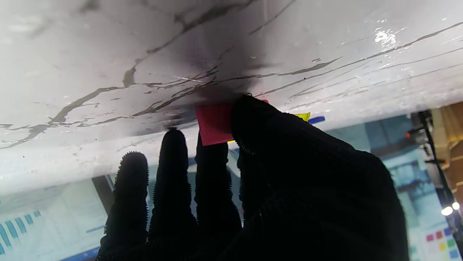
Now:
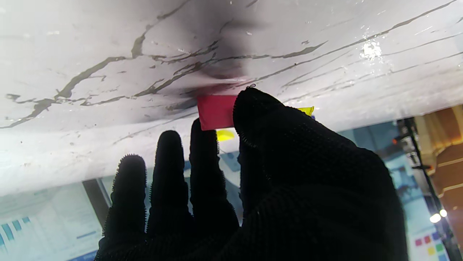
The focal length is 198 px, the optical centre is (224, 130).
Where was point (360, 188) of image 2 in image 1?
on the gripper
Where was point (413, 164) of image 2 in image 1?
[427, 156]
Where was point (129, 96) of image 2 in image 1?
[127, 116]
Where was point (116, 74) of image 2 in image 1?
[109, 101]
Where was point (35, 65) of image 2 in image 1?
[21, 100]
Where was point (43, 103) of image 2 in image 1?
[38, 128]
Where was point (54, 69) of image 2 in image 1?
[42, 102]
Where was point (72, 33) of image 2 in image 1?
[54, 72]
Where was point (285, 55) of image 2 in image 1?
[293, 72]
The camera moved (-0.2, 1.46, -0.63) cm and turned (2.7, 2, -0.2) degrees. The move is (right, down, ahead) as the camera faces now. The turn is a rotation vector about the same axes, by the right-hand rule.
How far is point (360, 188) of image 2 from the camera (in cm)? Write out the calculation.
Same point in image 1: it moves with the camera, so can't triangulate
Depth by eye ~ 4.3 cm
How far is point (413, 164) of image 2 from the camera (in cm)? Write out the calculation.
Same point in image 1: (427, 156)
Lens distortion: too large to triangulate
Depth by eye ~ 91.8 cm
